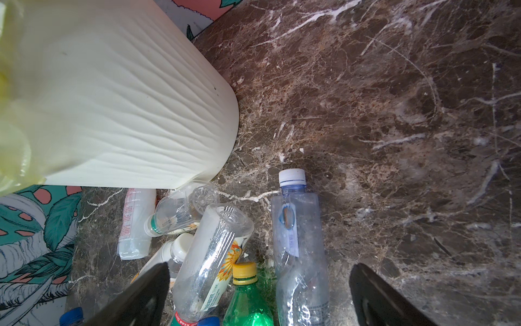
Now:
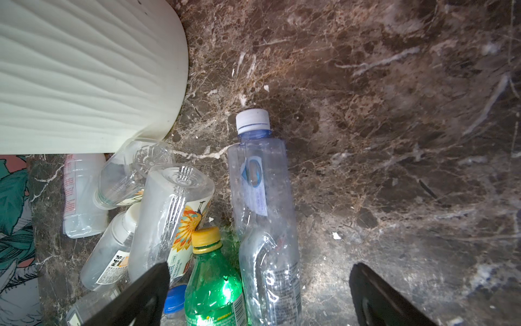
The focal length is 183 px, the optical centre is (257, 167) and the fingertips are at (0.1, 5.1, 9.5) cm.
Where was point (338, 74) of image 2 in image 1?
[360, 146]
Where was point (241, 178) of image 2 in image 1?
[278, 221]
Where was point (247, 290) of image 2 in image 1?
[283, 323]
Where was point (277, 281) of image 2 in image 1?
[311, 316]
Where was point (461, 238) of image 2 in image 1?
[478, 295]
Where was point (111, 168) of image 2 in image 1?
[171, 202]
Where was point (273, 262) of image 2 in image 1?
[308, 298]
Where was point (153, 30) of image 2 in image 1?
[220, 105]
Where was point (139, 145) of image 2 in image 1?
[195, 186]
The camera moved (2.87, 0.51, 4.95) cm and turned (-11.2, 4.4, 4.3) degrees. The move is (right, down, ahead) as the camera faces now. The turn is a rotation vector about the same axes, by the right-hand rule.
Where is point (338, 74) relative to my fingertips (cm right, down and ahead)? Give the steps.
In image 1: (360, 146)
Lens distortion: small, but non-square pixels can throw off triangulation
Depth ≈ 17.0 cm
Right of the camera ≈ 7.5 cm
Down from the camera ≈ -8.0 cm
Offset = (right, down, depth) − fingertips = (7.5, -8.0, 17.0) − (0.1, 5.1, 9.5) = (7.4, -13.1, 7.5) cm
If I closed now, would that point be between the fingertips? no
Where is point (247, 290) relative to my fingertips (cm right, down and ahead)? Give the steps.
In image 1: (283, 323)
Lens distortion: small
With the camera's turn undone = (283, 323) rotated by (11.2, -4.4, -4.3) degrees = (275, 267)
Parallax in x = 275 − 247 = 28 px
Pixels from centre = 275 − 257 = 18 px
Depth = (focal length × move right − pixels from centre × move ahead) ÷ parallax = (183 × 2.87 − 18 × 4.95) ÷ 28 = (525.21 − 89.1) ÷ 28 = 436.11 ÷ 28 = 15.6 cm
Right of the camera ≈ -0.9 cm
Down from the camera ≈ 9.8 cm
Offset = (right, down, depth) − fingertips = (-0.9, 9.8, 15.6) − (0.1, 5.1, 9.5) = (-1.0, 4.7, 6.1) cm
If I closed now, would that point be between the fingertips? no
